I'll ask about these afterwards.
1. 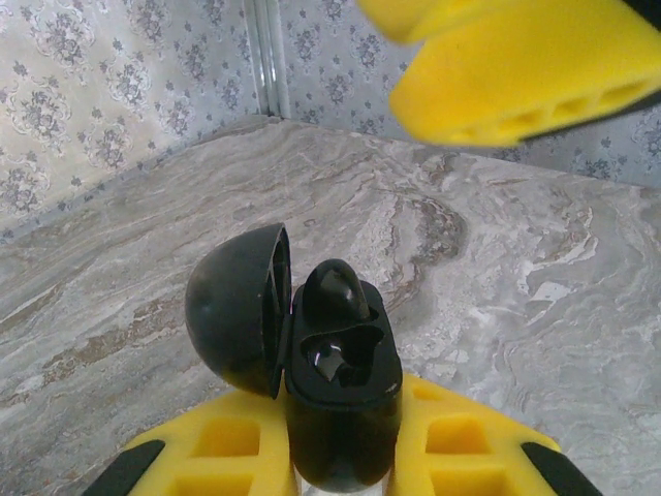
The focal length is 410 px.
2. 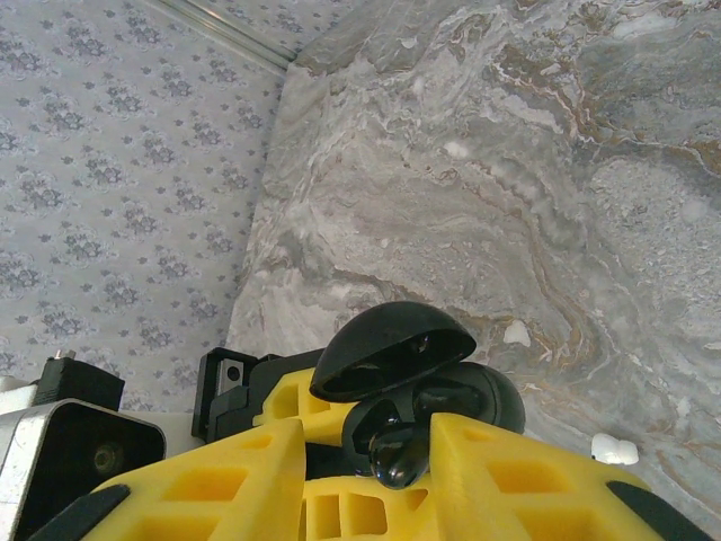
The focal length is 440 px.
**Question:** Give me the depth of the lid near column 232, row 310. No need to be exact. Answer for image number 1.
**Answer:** approximately 7 cm

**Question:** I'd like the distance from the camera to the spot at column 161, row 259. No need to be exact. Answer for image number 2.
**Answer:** approximately 70 cm

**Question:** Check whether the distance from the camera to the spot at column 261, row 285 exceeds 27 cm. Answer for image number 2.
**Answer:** yes

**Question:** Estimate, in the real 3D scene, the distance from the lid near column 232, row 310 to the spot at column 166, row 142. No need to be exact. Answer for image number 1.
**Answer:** approximately 59 cm

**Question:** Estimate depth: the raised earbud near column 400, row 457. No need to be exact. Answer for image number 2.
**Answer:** approximately 10 cm

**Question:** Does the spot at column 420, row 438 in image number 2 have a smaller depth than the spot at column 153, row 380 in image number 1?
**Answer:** yes

